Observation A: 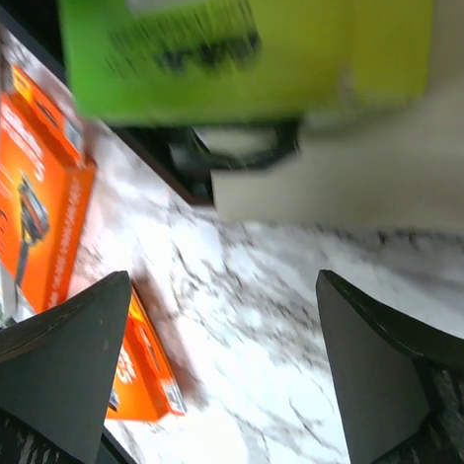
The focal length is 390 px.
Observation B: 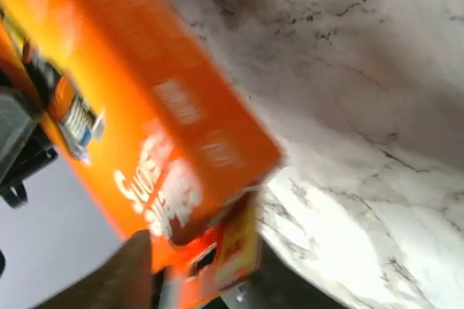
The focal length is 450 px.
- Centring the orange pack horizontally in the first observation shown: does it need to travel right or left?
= right
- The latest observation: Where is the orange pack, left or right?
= left
